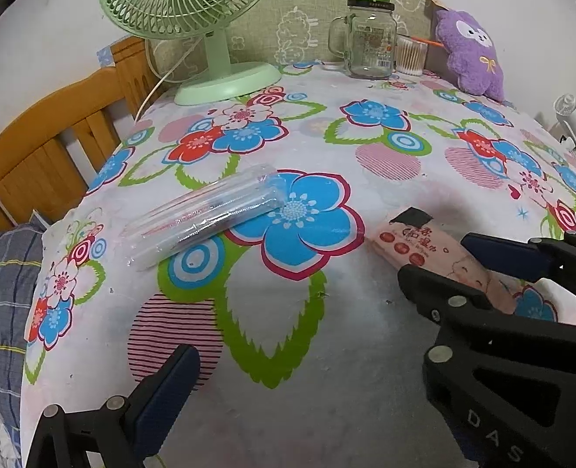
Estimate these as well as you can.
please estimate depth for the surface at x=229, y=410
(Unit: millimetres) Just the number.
96

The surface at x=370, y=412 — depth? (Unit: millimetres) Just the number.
90

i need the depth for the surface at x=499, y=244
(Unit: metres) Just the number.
0.106

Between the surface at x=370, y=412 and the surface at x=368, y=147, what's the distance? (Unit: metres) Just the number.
0.200

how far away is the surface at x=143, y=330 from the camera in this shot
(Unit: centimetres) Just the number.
12.4

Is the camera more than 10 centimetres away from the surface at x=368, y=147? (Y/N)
Y.

